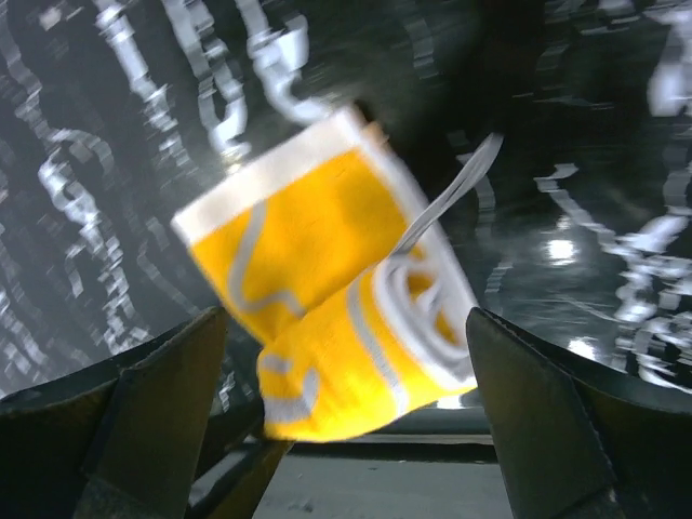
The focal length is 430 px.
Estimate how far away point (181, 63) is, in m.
0.190
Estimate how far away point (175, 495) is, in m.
0.107
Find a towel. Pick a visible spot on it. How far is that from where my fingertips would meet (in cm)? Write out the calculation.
Where the fingertips would meet: at (345, 319), depth ≈ 14.9 cm
Towel: at (318, 243), depth ≈ 20.0 cm
Forward = object depth - fingertip depth = 20.0 - 14.9 = 5.1 cm
Right of the fingertips ≈ -1.3 cm
Down from the fingertips ≈ -2.9 cm
Distance = √(forward² + right² + down²) = √(5.1² + (-1.3)² + (-2.9)²) = 6.0 cm
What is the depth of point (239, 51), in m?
0.179
